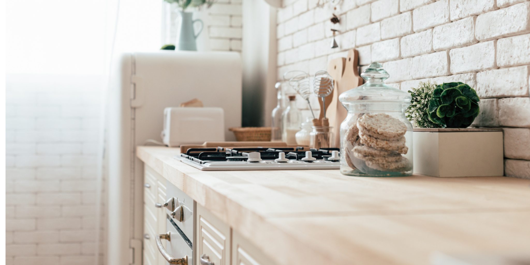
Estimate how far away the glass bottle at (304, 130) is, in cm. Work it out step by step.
Edges: (309, 117), (304, 146)
Real size ≈ 12.2 cm
Size in the image = √((309 - 304)² + (146 - 117)²) = 29 px
Focal length ≈ 500 px
Distance from the camera = focal length · real size / size in the image = 500 · 12.2 / 29 = 210.3 cm
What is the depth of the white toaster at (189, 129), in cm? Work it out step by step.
Edges: (163, 126), (224, 126)
Real size ≈ 30.9 cm
Size in the image = 224 - 163 = 61 px
Distance from the camera = focal length · real size / size in the image = 500 · 30.9 / 61 = 253.3 cm
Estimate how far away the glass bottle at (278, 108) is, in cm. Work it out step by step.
Edges: (279, 82), (275, 140)
Real size ≈ 29.8 cm
Size in the image = √((279 - 275)² + (140 - 82)²) = 58 px
Distance from the camera = focal length · real size / size in the image = 500 · 29.8 / 58 = 256.9 cm
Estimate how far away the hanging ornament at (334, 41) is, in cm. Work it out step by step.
Edges: (334, 29), (334, 48)
Real size ≈ 8.2 cm
Size in the image = 48 - 29 = 19 px
Distance from the camera = focal length · real size / size in the image = 500 · 8.2 / 19 = 215.8 cm
